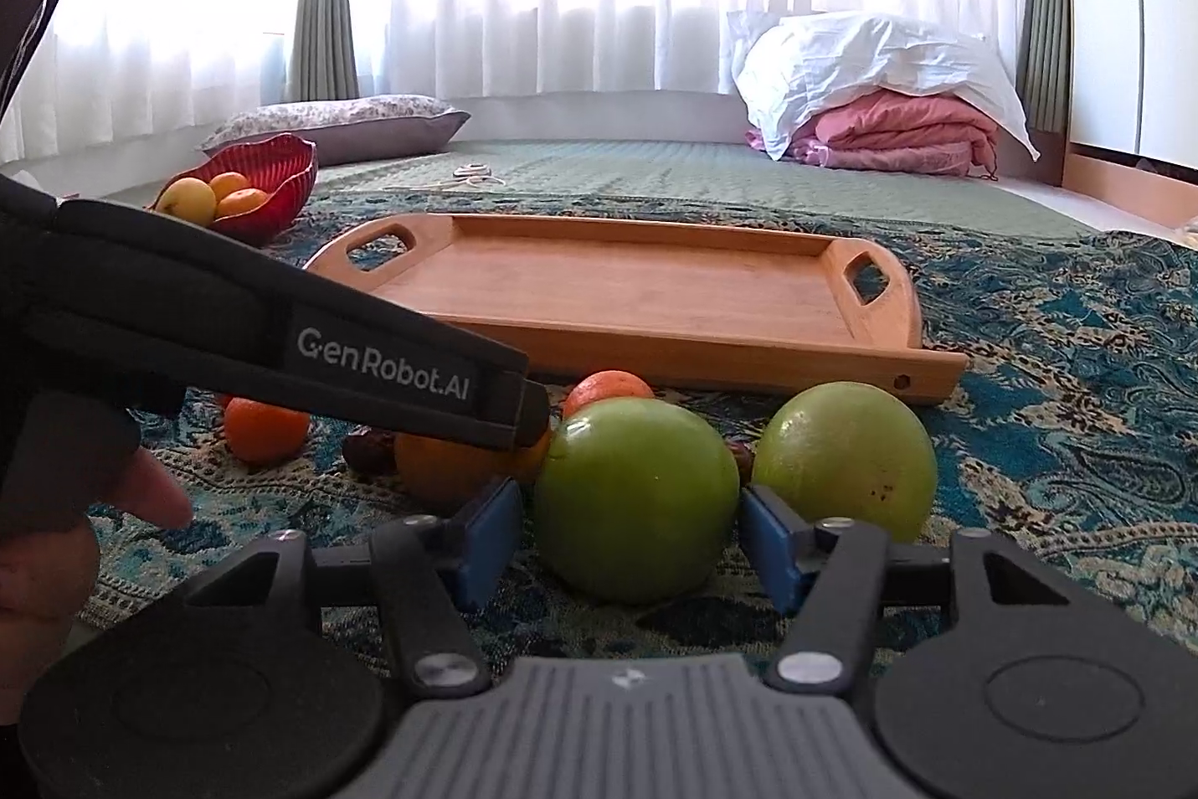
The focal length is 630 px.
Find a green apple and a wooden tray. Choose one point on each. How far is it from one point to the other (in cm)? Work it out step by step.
Green apple: at (635, 499), depth ≈ 13.2 cm
Wooden tray: at (681, 306), depth ≈ 36.4 cm
Offset across the image ≈ 6.1 cm
Depth offset = 36.4 - 13.2 = 23.2 cm
Distance = √(offset across the image² + depth offset²) = √(6.1² + 23.2²) = 24.0 cm
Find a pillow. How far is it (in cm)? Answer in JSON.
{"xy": [398, 125], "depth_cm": 136.3}
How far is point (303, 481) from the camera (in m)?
0.197
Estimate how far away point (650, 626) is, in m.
0.147
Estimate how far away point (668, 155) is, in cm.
136.6
